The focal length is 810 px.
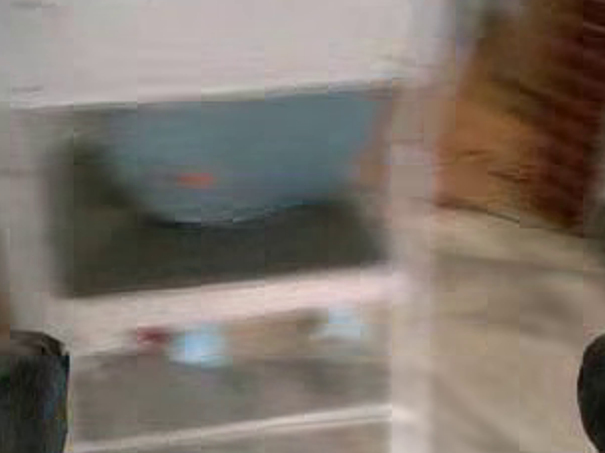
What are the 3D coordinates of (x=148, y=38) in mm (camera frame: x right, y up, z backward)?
(-129, 155, -686)

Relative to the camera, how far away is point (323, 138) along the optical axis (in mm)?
850

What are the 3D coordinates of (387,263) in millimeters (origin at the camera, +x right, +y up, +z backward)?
(89, -40, -864)

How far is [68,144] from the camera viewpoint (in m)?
0.848

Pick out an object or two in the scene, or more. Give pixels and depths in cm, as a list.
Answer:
- white folding chair [227, 24]: 69.2 cm

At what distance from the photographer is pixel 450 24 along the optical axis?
739 millimetres

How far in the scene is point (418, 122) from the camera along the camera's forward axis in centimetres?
85.2

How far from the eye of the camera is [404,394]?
3.048 ft

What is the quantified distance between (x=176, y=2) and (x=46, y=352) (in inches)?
23.62

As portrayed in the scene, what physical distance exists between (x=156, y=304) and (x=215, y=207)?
13.6 cm

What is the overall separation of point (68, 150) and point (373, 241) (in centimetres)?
34.0

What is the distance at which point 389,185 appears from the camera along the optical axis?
0.896 metres

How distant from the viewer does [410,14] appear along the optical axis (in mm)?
723

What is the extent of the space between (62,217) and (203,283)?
0.168 m

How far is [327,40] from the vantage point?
733 mm
